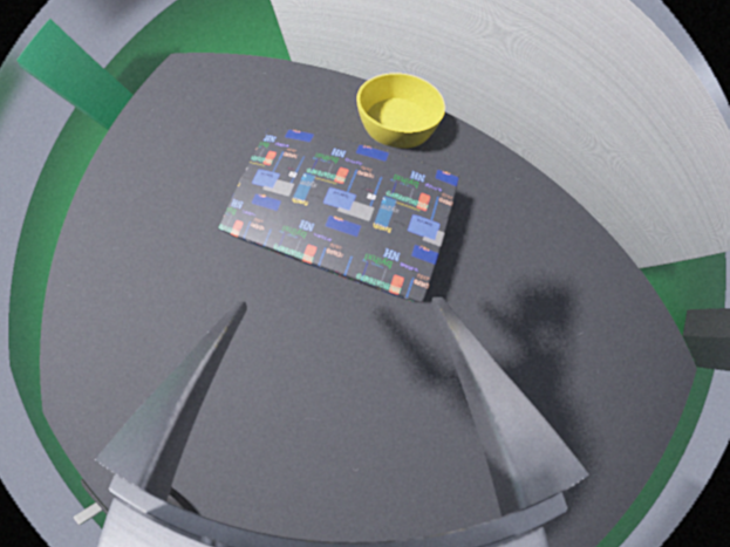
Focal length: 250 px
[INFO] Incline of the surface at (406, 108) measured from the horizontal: 0°
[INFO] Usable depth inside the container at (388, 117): 35 mm
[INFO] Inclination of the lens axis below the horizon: 84°
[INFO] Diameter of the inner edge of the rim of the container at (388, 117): 82 mm
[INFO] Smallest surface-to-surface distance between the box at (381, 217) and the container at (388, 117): 30 mm
